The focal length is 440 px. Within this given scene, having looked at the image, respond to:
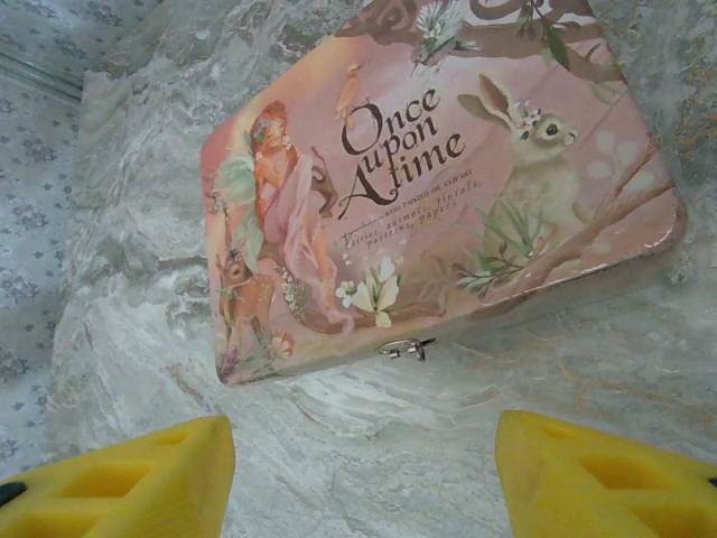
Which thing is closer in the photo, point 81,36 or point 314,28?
point 314,28

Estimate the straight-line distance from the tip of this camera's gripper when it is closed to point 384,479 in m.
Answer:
0.216

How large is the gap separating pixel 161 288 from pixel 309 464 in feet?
0.882

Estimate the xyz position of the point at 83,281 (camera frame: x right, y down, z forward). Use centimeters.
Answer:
(-38.4, 1.9, 60.0)

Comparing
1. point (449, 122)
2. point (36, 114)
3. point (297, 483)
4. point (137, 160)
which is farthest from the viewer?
point (36, 114)

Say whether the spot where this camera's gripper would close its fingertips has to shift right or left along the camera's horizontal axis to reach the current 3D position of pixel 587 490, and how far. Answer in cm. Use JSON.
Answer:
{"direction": "right", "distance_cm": 3.1}

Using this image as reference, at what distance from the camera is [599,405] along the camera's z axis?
0.716ft

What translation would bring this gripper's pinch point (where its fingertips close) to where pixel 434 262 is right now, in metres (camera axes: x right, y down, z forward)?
(0.031, -0.038, 0.098)

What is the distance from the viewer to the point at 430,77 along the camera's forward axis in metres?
0.203

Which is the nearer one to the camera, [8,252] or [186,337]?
[186,337]

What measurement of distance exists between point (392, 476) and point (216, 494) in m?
0.220

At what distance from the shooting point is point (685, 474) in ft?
0.210

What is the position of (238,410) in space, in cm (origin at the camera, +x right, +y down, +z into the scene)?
(-10.6, 12.3, 37.7)

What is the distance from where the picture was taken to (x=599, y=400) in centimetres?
21.8

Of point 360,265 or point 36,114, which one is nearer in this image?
point 360,265

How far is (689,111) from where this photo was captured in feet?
0.705

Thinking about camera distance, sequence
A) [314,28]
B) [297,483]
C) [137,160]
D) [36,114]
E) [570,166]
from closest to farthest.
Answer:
[570,166]
[297,483]
[314,28]
[137,160]
[36,114]

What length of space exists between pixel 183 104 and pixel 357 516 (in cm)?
46.7

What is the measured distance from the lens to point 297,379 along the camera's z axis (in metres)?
0.341

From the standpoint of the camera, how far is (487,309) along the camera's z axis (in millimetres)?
177

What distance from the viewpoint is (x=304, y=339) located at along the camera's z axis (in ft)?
0.753

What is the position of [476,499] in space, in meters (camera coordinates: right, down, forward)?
(0.066, 0.131, 0.247)

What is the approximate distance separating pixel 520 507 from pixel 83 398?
613 mm

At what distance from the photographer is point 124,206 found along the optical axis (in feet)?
1.838

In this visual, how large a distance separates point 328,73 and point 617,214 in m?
0.166

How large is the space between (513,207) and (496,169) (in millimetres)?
18

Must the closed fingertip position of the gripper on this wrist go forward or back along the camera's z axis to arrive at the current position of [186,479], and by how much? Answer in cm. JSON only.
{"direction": "back", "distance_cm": 2.2}
